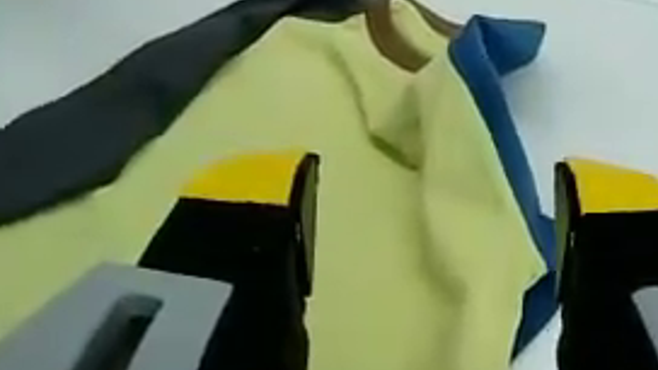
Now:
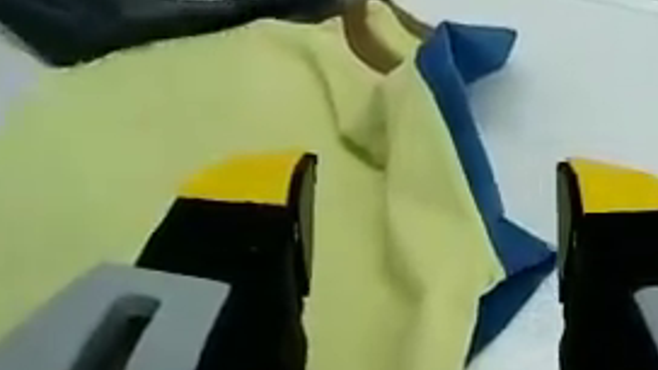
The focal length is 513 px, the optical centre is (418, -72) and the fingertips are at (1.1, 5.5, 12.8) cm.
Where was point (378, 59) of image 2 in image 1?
[405, 57]
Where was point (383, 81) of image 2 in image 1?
[413, 78]
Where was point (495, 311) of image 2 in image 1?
[537, 306]
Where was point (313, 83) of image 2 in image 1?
[340, 81]
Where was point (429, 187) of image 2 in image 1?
[467, 183]
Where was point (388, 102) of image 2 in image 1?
[421, 98]
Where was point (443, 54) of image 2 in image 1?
[476, 47]
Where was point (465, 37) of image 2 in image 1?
[496, 30]
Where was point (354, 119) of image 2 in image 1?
[383, 117]
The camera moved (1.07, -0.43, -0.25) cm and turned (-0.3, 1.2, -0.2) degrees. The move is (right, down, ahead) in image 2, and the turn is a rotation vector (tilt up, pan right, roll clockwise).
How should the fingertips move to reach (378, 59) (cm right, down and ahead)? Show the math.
Same point in image 1: (405, 57)
Lens distortion: small
Without the rotation = (405, 57) rotated by (0.3, -1.2, 0.2) degrees = (394, 54)
Shift in x = 394 - 378 = 16 px
Pixels from centre = 394 - 418 = -24 px
Depth = (focal length * move right - pixels from centre * move ahead) / shift = (513 * 1.07 - (-24) * (-0.25)) / 16 = (548.91 - 6) / 16 = 542.91 / 16 = 33.9 cm
Right of the camera ≈ -2.7 cm
Down from the camera ≈ 8.9 cm
From the fingertips = (right, down, depth) - fingertips = (-2.7, 8.9, 33.9) - (1.1, 5.5, 12.8) = (-3.8, 3.4, 21.1) cm
Between the fingers? no
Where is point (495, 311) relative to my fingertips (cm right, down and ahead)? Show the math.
Same point in image 1: (537, 306)
Lens distortion: too large to triangulate
Depth by eye ≈ 17.5 cm
Right of the camera ≈ 3.3 cm
Down from the camera ≈ 16.6 cm
From the fingertips = (right, down, depth) - fingertips = (3.3, 16.6, 17.5) - (1.1, 5.5, 12.8) = (2.2, 11.1, 4.7) cm
Between the fingers? no
